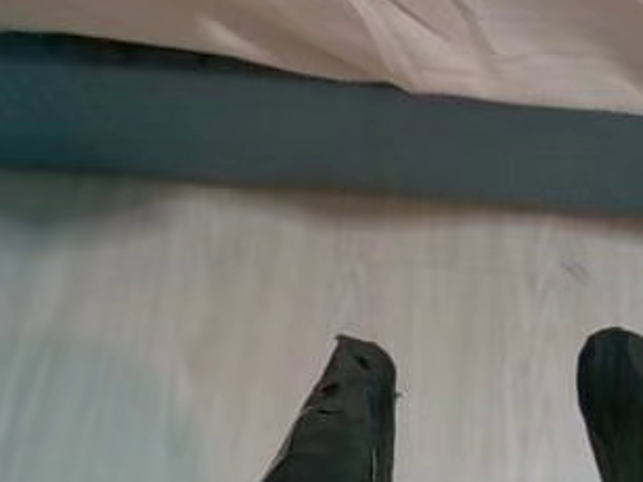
(1) Estimate depth: the spot at pixel column 191, row 401. Use cm. Number only.
Solution: 74.1
(2) Distance, the spot at pixel column 208, row 309 to the spot at pixel column 191, row 401 (cm)? Number only.
Solution: 8.7
(3) Distance of the spot at pixel column 340, row 246 relative to the spot at pixel column 195, row 457 (cm)? Number only.
Solution: 23.1
